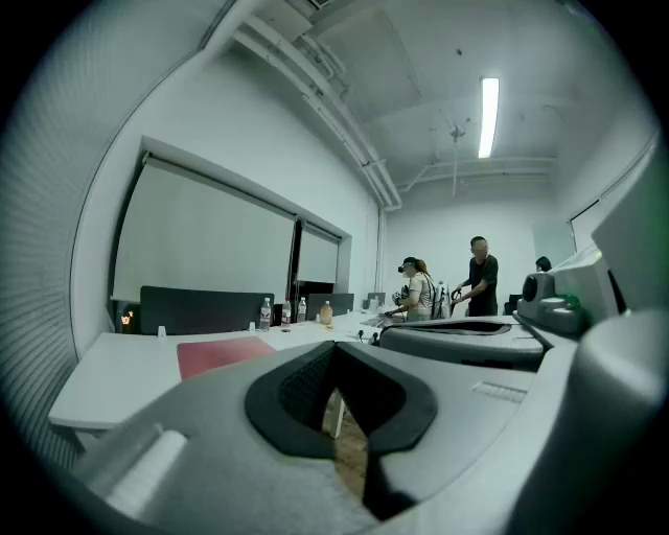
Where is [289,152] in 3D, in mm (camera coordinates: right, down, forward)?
(-395, -982, 1189)

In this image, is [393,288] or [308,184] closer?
[308,184]

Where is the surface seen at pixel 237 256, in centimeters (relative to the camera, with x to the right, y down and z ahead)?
(-69.4, -5.3, 103.7)

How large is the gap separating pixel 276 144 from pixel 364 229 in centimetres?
172.2

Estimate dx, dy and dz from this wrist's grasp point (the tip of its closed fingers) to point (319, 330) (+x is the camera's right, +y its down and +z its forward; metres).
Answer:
(-0.120, 0.455, 1.031)

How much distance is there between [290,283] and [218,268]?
643 millimetres

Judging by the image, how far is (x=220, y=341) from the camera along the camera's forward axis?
682mm

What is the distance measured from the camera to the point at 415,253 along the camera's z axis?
9.570ft

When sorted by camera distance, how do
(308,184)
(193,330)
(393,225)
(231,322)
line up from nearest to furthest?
(193,330) → (231,322) → (308,184) → (393,225)

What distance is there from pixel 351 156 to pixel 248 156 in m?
1.506

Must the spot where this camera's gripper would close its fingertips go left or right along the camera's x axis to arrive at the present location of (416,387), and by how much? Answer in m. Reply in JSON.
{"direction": "right", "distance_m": 0.022}

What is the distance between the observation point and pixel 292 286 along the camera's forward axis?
1.518 metres

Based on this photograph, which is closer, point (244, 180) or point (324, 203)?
point (244, 180)

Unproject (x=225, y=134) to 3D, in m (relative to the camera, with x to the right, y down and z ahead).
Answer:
(-0.714, -0.853, 0.737)

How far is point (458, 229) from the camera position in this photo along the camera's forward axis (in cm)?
250.7

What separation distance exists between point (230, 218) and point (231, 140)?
544 millimetres

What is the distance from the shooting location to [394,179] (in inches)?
120.15

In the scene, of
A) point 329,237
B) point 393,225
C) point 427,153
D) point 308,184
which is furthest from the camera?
point 393,225

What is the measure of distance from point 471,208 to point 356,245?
2446mm

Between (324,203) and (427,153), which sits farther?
(427,153)

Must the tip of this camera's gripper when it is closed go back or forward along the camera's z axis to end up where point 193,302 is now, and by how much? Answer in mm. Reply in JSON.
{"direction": "forward", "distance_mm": 553}

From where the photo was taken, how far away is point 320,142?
5.027ft

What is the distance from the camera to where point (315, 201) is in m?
1.491

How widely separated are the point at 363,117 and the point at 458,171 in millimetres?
2117

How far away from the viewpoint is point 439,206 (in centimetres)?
271.7

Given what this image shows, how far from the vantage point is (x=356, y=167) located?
2.120 metres

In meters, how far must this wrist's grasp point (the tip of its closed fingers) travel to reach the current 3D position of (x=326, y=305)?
1.278
